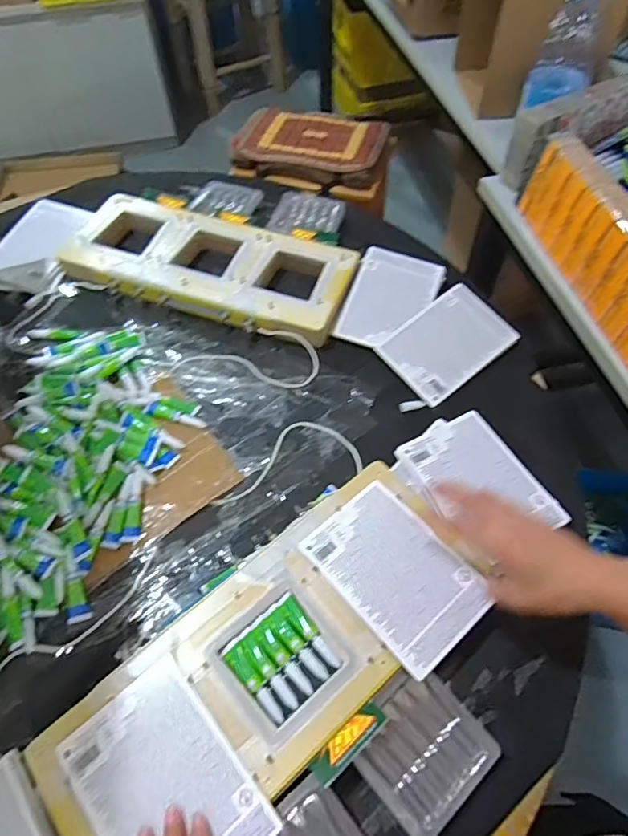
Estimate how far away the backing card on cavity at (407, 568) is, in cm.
52.6
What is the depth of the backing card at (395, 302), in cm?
75.0
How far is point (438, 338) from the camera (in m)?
0.714
